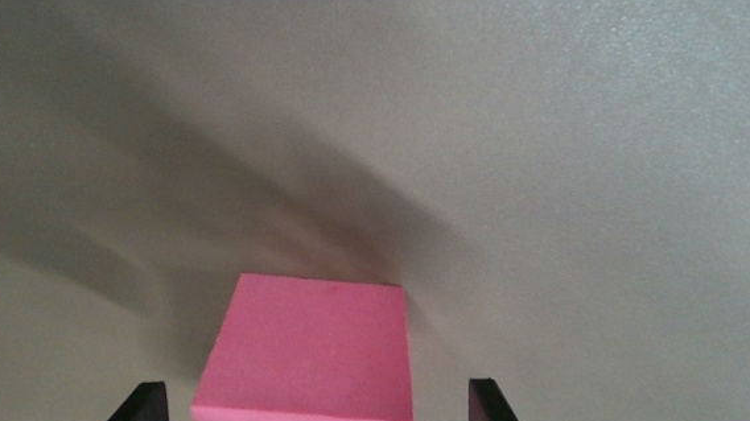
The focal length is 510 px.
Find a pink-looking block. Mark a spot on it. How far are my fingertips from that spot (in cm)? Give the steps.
Where the fingertips would meet: at (319, 386), depth: about 16.4 cm
Pink-looking block: at (301, 408), depth: about 13.2 cm
Ahead = object depth - fingertip depth = 13.2 - 16.4 = -3.2 cm
Right of the fingertips: about -0.2 cm
Down from the fingertips: about -0.6 cm
Distance = sqrt(ahead^2 + right^2 + down^2) = sqrt((-3.2)^2 + (-0.2)^2 + (-0.6)^2) = 3.3 cm
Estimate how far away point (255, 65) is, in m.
0.15
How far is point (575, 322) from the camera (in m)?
0.19
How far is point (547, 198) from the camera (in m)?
0.17
